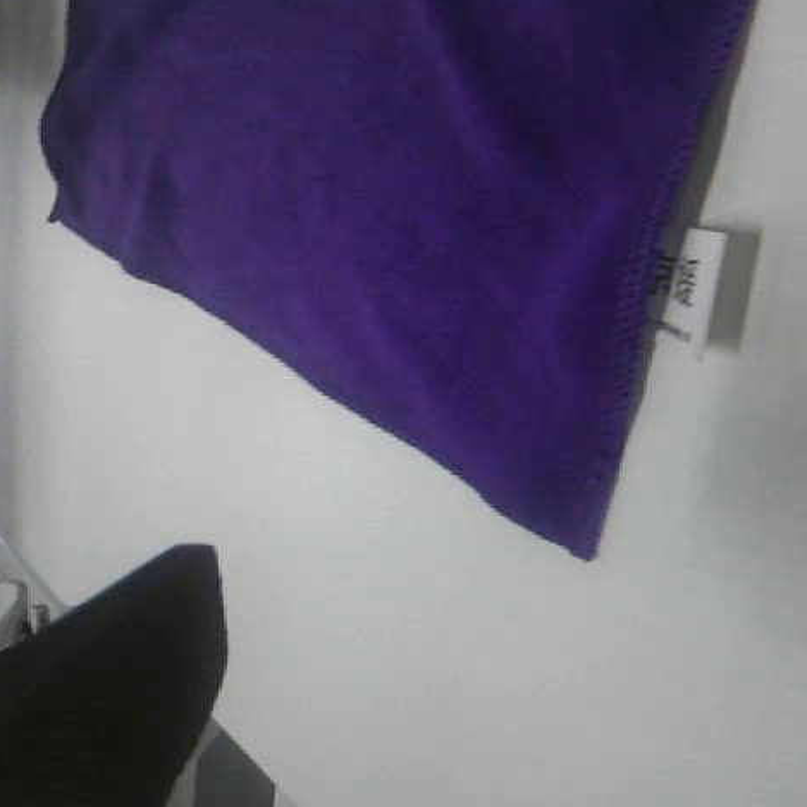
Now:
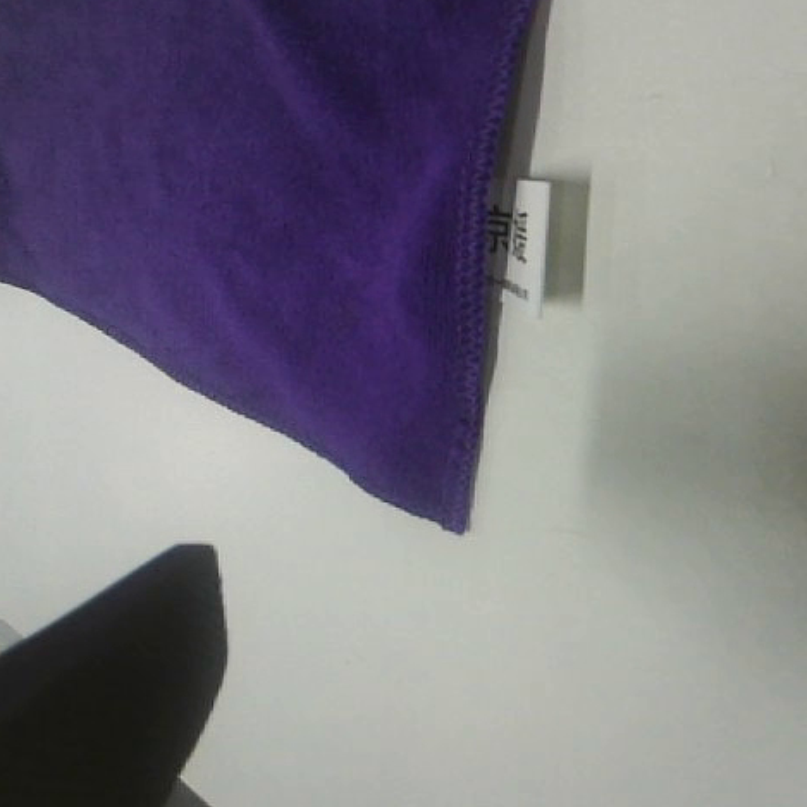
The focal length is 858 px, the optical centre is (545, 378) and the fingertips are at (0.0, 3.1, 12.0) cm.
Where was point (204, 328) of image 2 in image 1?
[351, 343]
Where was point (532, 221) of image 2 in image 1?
[703, 268]
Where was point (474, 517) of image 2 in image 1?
[602, 545]
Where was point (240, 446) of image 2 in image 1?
[373, 456]
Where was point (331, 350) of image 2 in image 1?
[477, 373]
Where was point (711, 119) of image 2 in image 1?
out of view
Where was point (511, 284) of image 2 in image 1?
[670, 326]
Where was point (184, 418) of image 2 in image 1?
[320, 426]
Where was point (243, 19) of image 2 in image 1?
[430, 60]
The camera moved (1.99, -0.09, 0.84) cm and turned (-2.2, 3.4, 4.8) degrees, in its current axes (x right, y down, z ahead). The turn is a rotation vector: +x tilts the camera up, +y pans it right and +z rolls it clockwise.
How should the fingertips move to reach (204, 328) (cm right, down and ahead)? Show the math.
Same point in image 1: (351, 343)
Lens distortion: small
Corrected for the turn = (351, 343) rotated by (2.2, -3.4, -4.8) degrees = (293, 328)
Shift in x = 293 - 204 = 89 px
Pixels from centre = 293 - 545 = -252 px
Depth = (focal length · move right - pixels from centre · move ahead) / shift = (858 · 1.99 - (-252) · 0.84) / 89 = (1707.42 - (-211.68)) / 89 = 1919.1 / 89 = 21.6 cm
Right of the camera = (x - centre x) · depth / focal length = (204 - 545) · 21.6 / 858 = -8.6 cm
Down from the camera = (y - centre y) · depth / focal length = (328 - 378) · 21.6 / 858 = -1.3 cm
Offset = (right, down, depth) - fingertips = (-8.6, -1.3, 21.6) - (0.0, 3.1, 12.0) = (-8.6, -4.4, 9.6) cm
Is that point where the fingertips would close? no
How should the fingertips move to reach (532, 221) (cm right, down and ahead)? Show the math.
Same point in image 1: (703, 268)
Lens distortion: small
Corrected for the turn = (703, 268) rotated by (2.2, -3.4, -4.8) degrees = (641, 225)
Shift in x = 641 - 532 = 109 px
Pixels from centre = 641 - 545 = 96 px
Depth = (focal length · move right - pixels from centre · move ahead) / shift = (858 · 1.99 - 96 · 0.84) / 109 = (1707.42 - 80.64) / 109 = 1626.78 / 109 = 14.9 cm
Right of the camera = (x - centre x) · depth / focal length = (532 - 545) · 14.9 / 858 = -0.2 cm
Down from the camera = (y - centre y) · depth / focal length = (221 - 378) · 14.9 / 858 = -2.7 cm
Offset = (right, down, depth) - fingertips = (-0.2, -2.7, 14.9) - (0.0, 3.1, 12.0) = (-0.2, -5.8, 2.9) cm
Is that point where the fingertips would close? no
